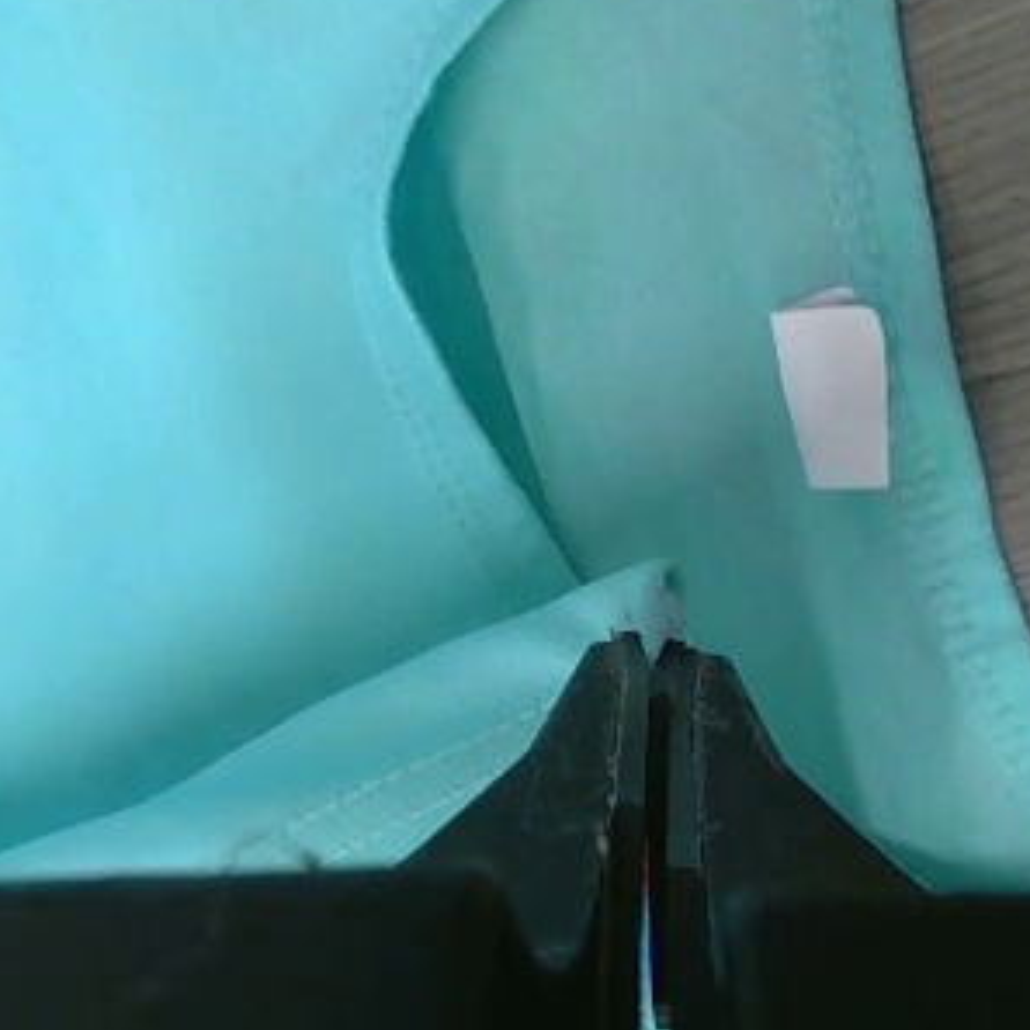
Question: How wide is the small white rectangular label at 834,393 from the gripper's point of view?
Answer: 0.015 m.

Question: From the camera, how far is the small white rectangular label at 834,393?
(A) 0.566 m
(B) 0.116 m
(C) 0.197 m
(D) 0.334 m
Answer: C

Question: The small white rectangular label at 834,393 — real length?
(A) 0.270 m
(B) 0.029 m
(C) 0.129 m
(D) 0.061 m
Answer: B

